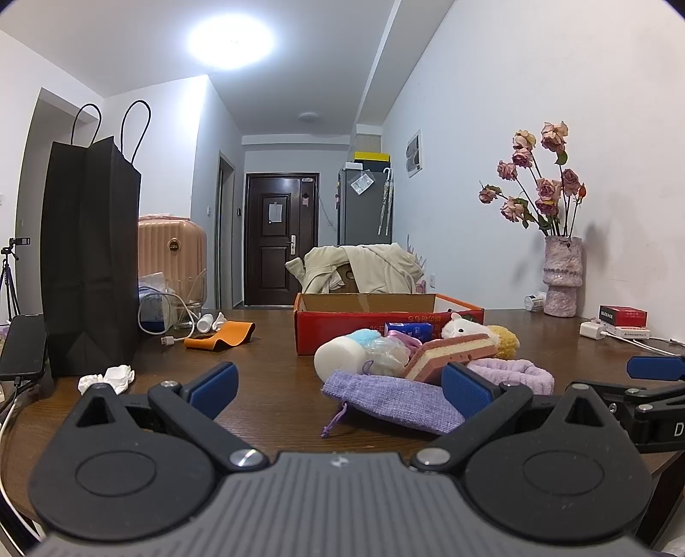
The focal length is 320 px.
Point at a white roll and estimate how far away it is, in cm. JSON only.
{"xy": [339, 357], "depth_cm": 37.3}
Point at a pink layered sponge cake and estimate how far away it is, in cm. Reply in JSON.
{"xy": [449, 349], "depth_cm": 33.4}
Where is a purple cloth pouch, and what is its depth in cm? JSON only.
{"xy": [389, 401], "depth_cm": 27.7}
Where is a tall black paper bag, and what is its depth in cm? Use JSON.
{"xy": [90, 266], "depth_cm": 32.8}
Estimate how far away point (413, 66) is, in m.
2.258
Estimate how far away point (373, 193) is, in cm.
326.2
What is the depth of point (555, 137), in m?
0.579
